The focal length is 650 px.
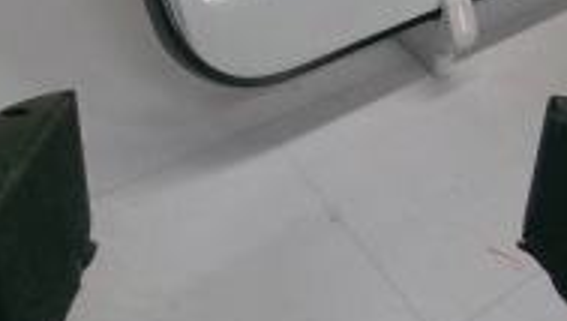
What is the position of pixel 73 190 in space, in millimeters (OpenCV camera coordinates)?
(-33, 5, 103)

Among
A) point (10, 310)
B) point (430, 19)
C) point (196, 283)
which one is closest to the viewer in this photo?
point (10, 310)

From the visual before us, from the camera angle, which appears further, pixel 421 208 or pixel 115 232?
pixel 421 208

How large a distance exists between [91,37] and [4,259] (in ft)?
0.579

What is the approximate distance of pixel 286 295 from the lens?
191 millimetres

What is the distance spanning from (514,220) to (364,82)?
7.5cm

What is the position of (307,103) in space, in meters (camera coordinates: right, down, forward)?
(0.009, -0.020, 0.239)

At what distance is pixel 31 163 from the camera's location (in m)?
0.087

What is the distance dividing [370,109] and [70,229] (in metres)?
0.159

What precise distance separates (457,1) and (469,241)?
87 millimetres

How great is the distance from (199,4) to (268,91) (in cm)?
5.7

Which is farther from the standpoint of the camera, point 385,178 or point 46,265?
point 385,178

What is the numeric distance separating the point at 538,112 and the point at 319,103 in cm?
8.9

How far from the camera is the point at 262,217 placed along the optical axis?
0.206 metres

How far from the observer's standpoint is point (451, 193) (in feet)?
0.741

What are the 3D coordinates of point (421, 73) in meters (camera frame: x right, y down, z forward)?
(0.054, -0.034, 0.259)

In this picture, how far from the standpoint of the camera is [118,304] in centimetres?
18.0

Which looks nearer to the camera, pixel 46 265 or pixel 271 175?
pixel 46 265

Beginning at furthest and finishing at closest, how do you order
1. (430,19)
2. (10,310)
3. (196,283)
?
(430,19) > (196,283) > (10,310)

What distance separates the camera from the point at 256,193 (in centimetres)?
21.1

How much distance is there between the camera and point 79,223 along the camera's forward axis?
0.344 feet

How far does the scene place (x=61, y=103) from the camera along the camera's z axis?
0.103 meters

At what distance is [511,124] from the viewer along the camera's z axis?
0.251 m
